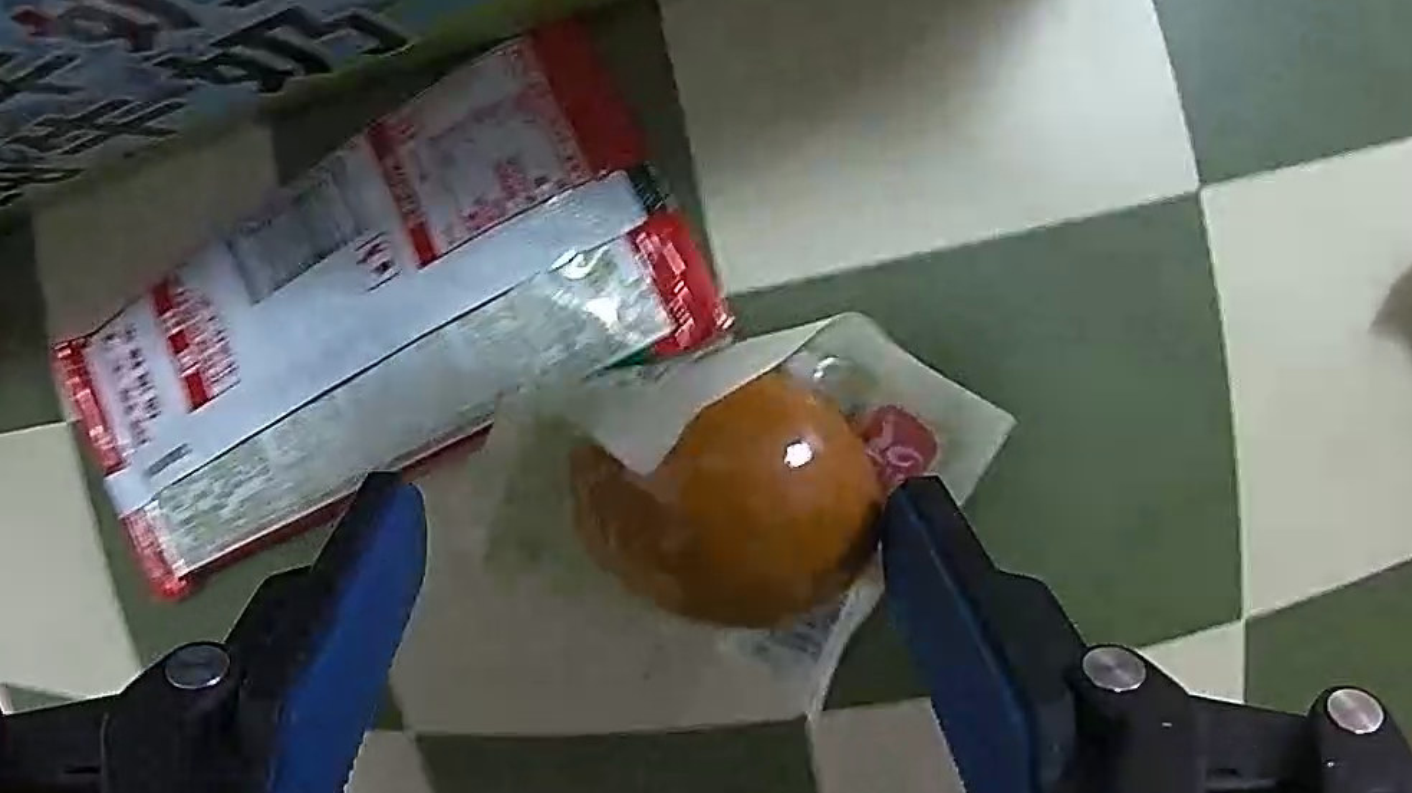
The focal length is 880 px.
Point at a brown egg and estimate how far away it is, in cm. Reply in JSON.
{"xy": [754, 520], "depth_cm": 11.6}
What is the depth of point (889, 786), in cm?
13.9
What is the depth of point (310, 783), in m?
0.071
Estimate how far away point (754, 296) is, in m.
0.143
